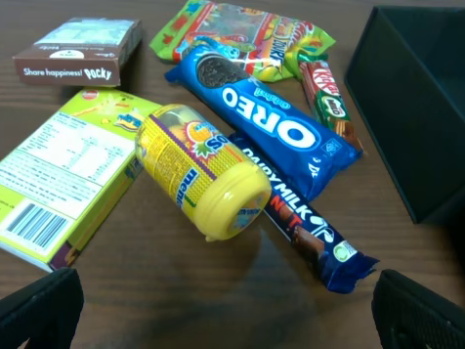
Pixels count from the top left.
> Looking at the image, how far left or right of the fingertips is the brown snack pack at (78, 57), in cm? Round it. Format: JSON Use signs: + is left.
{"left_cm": 11}
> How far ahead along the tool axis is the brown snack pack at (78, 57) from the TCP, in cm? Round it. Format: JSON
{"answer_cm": 19}
